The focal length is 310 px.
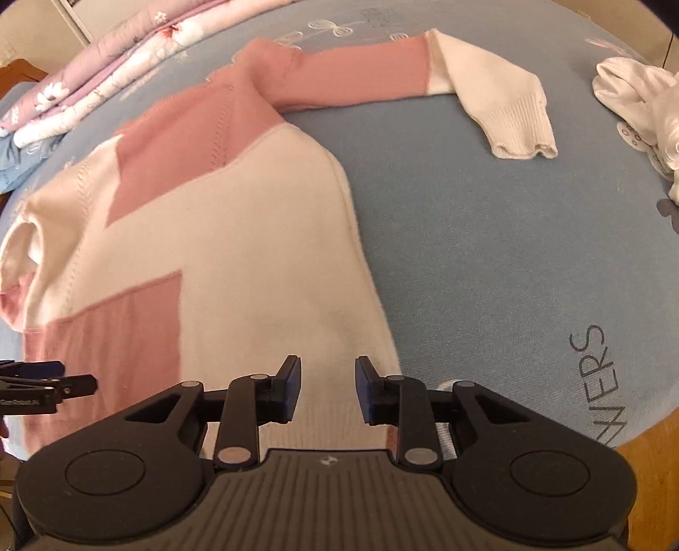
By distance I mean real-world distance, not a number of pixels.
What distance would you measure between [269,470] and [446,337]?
5.33 inches

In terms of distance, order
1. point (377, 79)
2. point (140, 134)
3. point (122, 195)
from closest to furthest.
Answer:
point (377, 79), point (122, 195), point (140, 134)

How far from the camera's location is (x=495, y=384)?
0.146 m

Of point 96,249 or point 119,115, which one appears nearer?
point 96,249

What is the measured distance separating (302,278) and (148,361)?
0.135m

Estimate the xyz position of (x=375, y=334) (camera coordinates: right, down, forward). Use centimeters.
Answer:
(2.5, 2.4, 17.3)

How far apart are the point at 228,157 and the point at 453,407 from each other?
279 millimetres

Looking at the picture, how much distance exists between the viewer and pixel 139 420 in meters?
0.067

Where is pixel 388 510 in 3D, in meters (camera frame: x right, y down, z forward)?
(0.010, 0.036, 0.042)

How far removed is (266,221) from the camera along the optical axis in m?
0.225

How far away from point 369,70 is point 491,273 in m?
0.249

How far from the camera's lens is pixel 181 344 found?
7.98 inches

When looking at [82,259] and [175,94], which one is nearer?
[82,259]

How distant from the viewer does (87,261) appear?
0.947ft

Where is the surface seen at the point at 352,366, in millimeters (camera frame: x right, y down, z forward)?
(13, 41, 169)

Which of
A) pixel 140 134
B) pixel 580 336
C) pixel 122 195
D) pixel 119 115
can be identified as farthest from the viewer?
pixel 119 115

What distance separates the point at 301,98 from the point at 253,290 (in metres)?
0.206

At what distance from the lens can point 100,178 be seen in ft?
1.094

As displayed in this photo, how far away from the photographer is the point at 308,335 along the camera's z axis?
184 millimetres

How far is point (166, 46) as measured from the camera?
59.4 centimetres

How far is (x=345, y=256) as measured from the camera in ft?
0.654

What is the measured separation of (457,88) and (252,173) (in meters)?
0.196
